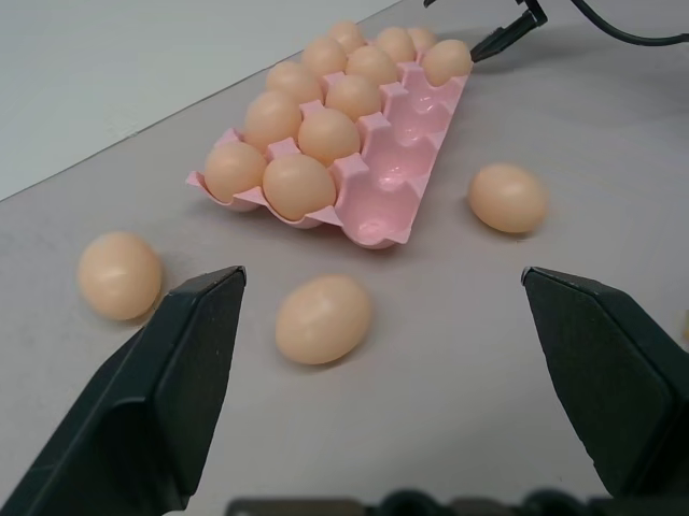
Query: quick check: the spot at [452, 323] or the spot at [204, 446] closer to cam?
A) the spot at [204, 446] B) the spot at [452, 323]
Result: A)
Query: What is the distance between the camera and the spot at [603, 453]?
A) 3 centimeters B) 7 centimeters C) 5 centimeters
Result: B)
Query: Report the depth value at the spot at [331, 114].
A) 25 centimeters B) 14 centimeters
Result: A)
